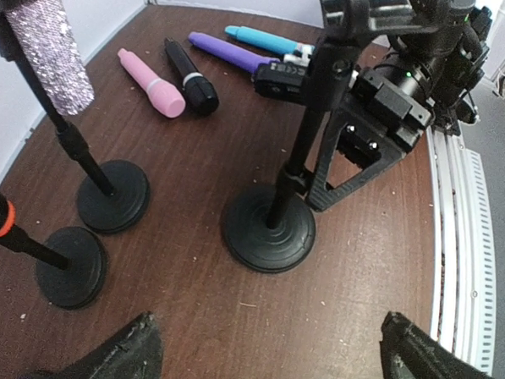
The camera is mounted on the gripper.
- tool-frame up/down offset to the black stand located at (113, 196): 2.6 in down
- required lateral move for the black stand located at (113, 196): left
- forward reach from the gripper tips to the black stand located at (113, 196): 9.2 in
